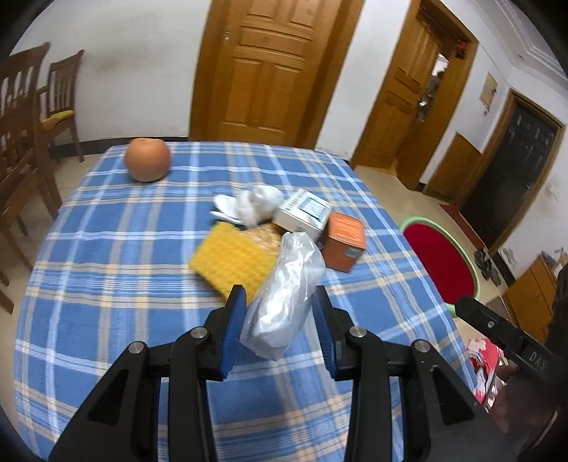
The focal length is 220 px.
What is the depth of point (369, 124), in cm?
152.3
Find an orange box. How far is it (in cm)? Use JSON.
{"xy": [344, 242], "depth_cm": 22.0}
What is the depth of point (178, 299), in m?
0.176
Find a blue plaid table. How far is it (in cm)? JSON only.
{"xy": [107, 284], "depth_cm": 15.9}
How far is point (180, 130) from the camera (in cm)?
133.1
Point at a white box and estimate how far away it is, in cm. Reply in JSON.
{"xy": [302, 213], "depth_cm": 23.3}
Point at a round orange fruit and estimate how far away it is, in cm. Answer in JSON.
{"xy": [147, 160], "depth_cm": 25.0}
